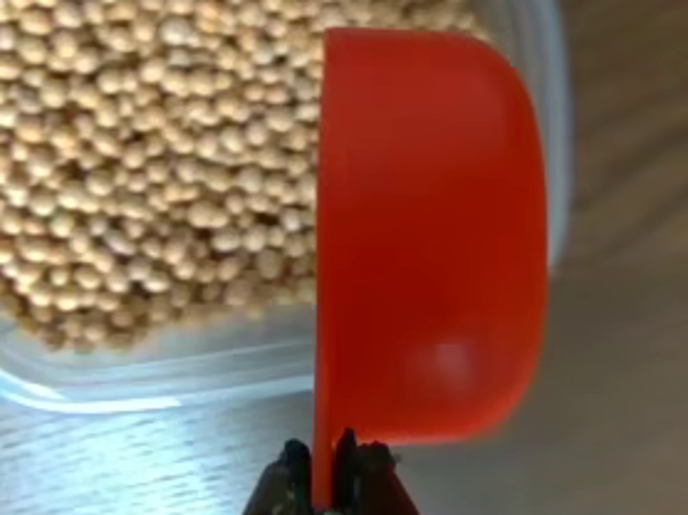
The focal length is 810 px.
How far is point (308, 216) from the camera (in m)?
0.221
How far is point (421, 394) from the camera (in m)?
0.098
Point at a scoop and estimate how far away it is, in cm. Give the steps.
Pixel: (429, 159)
Opposite edges: (428, 441), (436, 33)
Apparent size = sqrt((436 - 428)^2 + (441 - 33)^2) = 408 px
Real size: about 5.4 cm
Depth = focal length * real size / apparent size = 810 * 5.4 / 408 = 10.7 cm
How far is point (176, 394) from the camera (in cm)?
19.6
